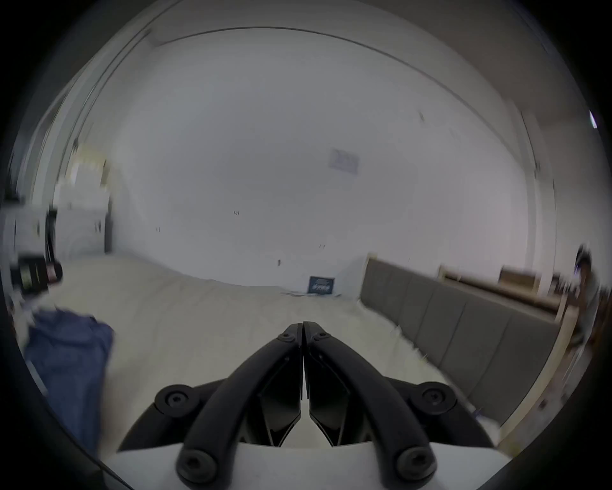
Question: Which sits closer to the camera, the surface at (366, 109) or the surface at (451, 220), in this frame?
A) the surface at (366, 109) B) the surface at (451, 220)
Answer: A

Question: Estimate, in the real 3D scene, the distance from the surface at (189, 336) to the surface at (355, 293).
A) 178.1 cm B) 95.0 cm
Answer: B

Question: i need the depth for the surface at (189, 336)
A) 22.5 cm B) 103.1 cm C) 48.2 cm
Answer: C

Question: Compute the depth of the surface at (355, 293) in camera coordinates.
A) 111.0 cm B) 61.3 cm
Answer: A

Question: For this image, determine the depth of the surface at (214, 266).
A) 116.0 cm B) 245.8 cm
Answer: A

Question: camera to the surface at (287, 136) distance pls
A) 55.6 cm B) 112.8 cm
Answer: B

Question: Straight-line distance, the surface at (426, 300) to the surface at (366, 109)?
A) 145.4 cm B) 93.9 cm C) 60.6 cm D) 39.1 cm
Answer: A

